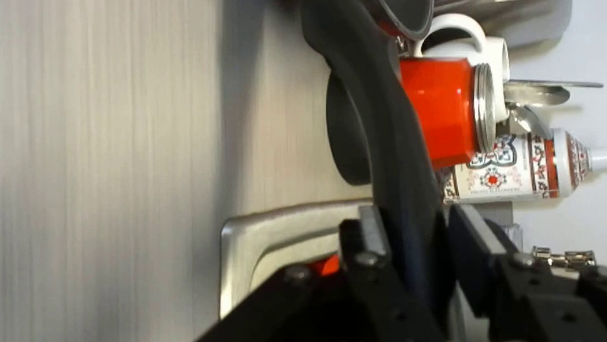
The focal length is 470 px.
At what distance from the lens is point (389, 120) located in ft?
0.539

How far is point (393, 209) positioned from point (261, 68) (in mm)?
174

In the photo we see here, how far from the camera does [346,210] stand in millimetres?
406

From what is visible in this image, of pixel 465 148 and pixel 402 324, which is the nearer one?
pixel 402 324

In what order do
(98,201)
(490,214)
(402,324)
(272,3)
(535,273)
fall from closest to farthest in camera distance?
(402,324) → (535,273) → (98,201) → (272,3) → (490,214)

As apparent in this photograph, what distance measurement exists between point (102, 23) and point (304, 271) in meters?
0.139

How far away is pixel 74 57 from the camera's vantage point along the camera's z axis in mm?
184

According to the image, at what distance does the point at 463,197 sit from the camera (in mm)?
621

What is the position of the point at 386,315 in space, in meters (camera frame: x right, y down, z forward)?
(0.017, 0.030, 0.097)

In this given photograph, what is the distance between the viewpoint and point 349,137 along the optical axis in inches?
14.66

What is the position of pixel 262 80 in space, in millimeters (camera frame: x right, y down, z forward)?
(-25, -57, 301)

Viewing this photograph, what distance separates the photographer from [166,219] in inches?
8.80

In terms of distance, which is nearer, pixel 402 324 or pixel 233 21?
pixel 402 324

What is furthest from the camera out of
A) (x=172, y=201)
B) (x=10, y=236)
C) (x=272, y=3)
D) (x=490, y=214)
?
(x=490, y=214)

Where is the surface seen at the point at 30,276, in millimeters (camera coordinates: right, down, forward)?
(-93, 36, 166)

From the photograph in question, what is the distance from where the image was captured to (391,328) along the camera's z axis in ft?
0.306

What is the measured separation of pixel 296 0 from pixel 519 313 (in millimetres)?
292

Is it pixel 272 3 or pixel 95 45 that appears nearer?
pixel 95 45

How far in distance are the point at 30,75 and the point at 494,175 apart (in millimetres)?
547

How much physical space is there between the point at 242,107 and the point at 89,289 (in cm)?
13.5

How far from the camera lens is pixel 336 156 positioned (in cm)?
38.4

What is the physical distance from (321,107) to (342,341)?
26.9 cm

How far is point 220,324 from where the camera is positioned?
103 millimetres
